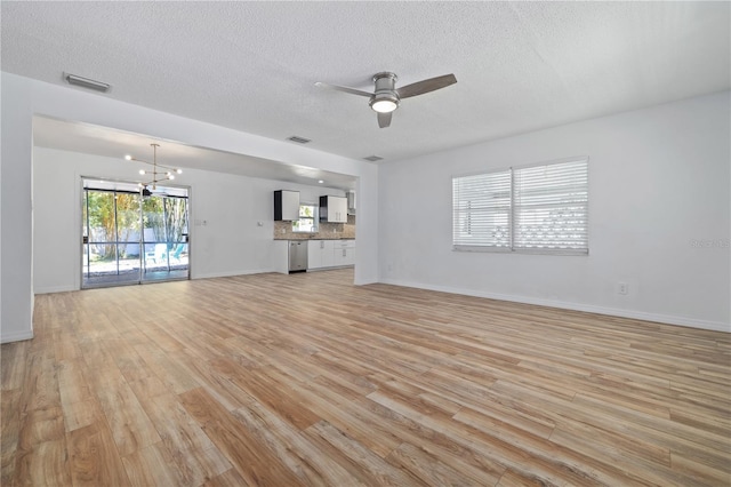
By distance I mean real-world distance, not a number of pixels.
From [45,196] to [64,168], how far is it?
0.58m

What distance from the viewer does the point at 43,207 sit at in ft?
17.9

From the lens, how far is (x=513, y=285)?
4.79 meters

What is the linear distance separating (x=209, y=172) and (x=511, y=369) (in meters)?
7.50

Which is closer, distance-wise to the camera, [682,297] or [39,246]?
[682,297]

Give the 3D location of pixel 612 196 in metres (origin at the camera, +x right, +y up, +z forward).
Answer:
(3.13, 0.60, 3.90)

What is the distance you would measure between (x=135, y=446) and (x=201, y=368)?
34.4 inches

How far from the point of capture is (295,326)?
11.4 feet

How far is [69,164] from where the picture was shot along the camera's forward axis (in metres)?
5.69

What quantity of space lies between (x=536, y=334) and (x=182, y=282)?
6.72 m

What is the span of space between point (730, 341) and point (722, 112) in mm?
2362

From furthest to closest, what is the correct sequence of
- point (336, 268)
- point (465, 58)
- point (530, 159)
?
point (336, 268) → point (530, 159) → point (465, 58)

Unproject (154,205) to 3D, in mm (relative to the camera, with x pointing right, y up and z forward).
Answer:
(-5025, 912, 7336)

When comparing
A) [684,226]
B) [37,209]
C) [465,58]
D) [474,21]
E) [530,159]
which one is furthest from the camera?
[37,209]

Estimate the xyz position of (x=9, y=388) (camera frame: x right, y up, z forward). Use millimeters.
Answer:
(-2320, -942, 2006)

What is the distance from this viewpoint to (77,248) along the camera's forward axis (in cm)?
575

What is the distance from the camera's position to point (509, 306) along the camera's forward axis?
14.4ft

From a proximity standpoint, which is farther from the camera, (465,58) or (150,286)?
(150,286)

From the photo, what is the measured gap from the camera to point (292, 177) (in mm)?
8164

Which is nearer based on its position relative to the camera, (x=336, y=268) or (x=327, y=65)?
(x=327, y=65)

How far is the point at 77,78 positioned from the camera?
9.62 ft

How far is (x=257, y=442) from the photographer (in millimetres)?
1499

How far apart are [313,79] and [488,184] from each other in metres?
3.35
